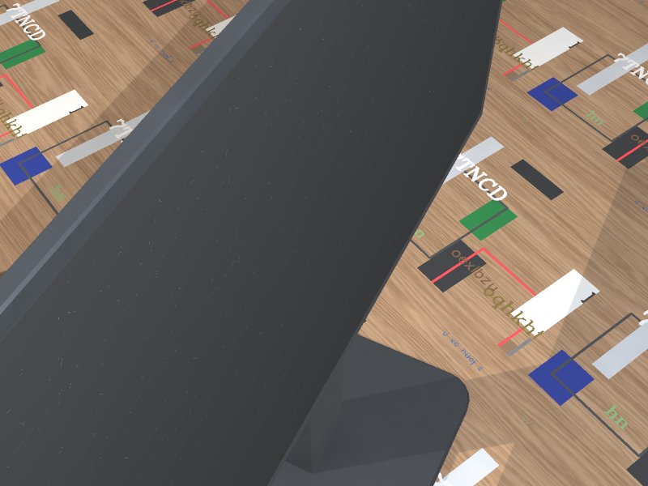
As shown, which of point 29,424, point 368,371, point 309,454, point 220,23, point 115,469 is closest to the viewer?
point 29,424

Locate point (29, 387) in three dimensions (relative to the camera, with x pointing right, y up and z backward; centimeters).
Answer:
(-8.8, -4.3, -27.3)

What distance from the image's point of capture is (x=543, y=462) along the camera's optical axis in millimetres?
749

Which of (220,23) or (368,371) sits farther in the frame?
(220,23)

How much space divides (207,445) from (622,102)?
2.425ft

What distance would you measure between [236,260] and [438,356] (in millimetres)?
454

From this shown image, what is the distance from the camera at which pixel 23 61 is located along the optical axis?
3.492 ft

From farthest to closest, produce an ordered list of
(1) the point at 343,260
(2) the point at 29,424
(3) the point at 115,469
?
1. (1) the point at 343,260
2. (3) the point at 115,469
3. (2) the point at 29,424

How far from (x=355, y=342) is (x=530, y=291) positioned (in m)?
0.18

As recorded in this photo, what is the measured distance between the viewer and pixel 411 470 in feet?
2.41

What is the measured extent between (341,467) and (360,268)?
0.22 metres

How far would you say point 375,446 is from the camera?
2.453ft

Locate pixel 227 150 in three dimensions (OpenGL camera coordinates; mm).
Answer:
(-36, 35, -341)

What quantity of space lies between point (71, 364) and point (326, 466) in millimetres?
474

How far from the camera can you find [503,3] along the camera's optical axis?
1.13m

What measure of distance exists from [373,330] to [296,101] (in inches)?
18.42

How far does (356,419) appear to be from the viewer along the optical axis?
30.05 inches

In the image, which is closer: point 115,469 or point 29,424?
point 29,424

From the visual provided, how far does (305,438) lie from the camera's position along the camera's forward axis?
689 mm

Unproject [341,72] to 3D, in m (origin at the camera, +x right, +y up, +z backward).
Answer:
(0.008, 0.080, -0.426)

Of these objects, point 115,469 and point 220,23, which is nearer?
point 115,469

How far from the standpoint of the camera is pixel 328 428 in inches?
28.70

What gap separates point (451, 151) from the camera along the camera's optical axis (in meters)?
0.73
